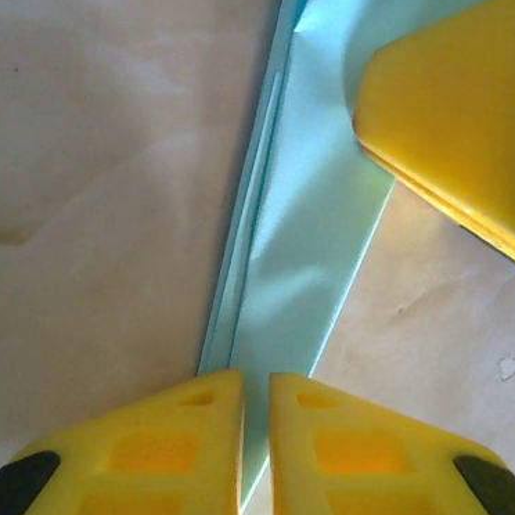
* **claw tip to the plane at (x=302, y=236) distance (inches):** 1
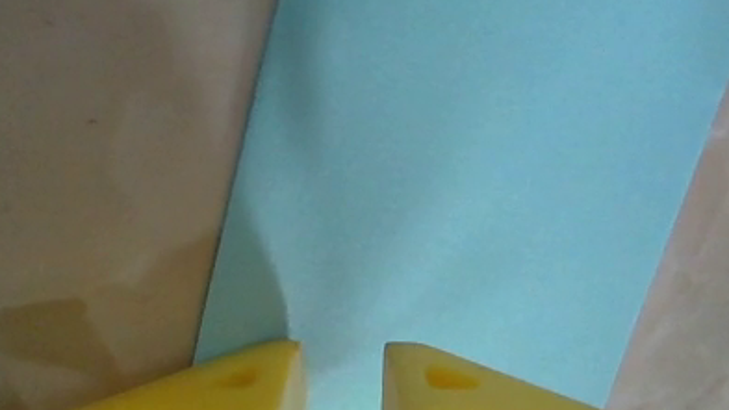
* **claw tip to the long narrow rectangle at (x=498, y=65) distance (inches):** 2
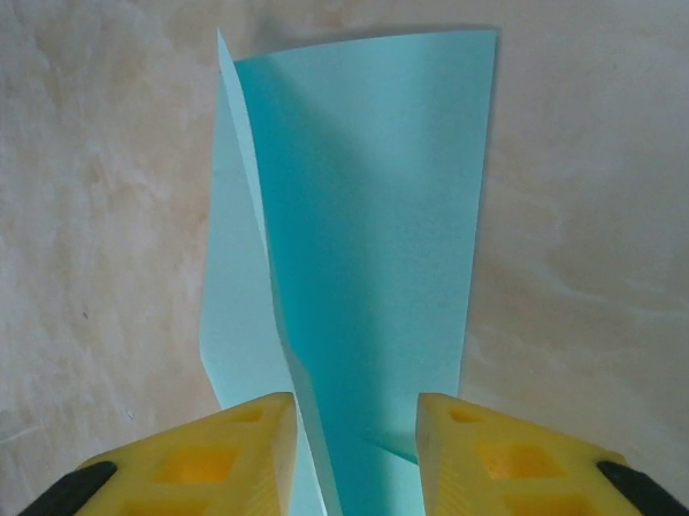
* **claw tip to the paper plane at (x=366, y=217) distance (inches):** 2
